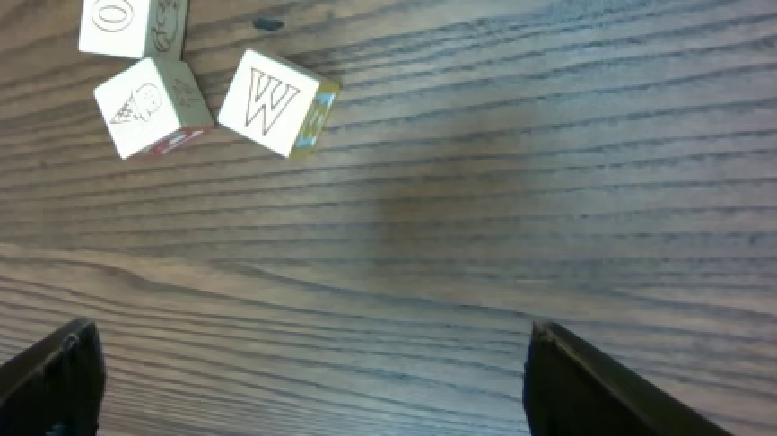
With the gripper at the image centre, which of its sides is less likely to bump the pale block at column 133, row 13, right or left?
right

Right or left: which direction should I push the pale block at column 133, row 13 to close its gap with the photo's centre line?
right

